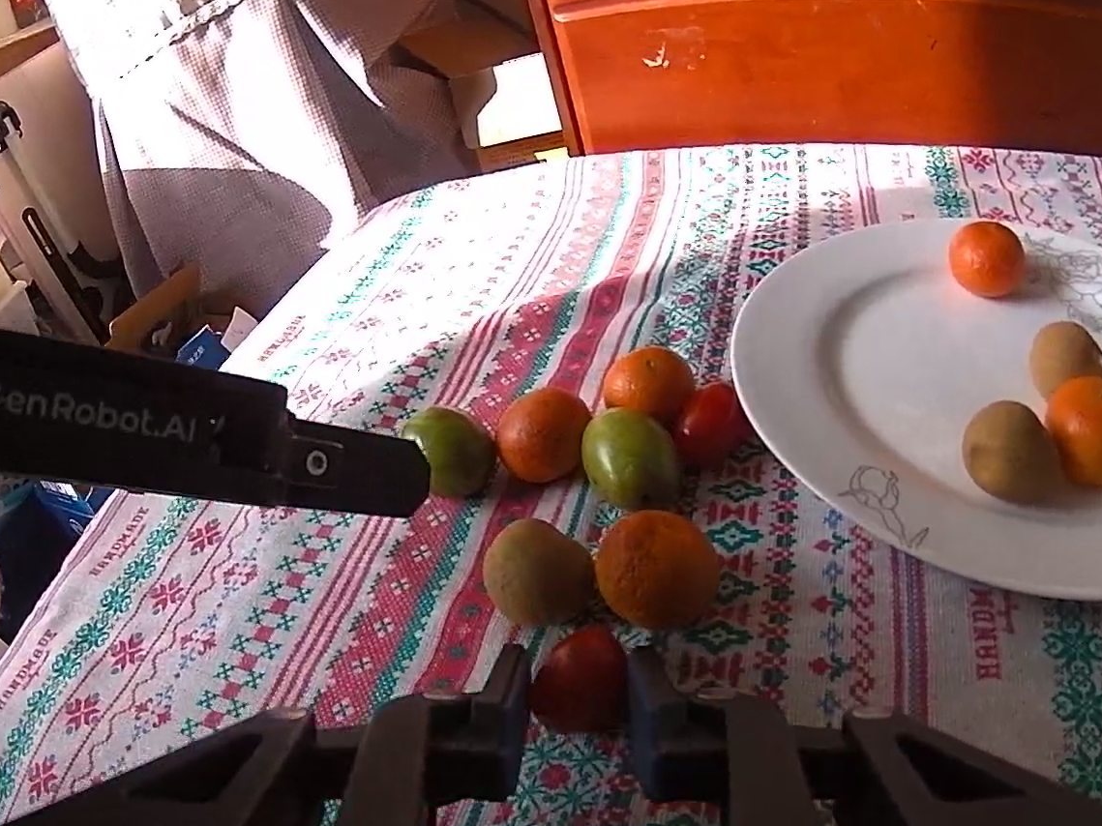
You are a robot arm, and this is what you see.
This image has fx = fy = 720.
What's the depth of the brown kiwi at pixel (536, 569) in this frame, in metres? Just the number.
0.181
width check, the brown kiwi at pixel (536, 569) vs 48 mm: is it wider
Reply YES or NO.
NO
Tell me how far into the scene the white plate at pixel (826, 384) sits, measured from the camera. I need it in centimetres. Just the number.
22.6
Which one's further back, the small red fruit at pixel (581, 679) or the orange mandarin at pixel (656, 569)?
orange mandarin
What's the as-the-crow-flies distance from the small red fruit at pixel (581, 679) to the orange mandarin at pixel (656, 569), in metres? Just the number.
0.043
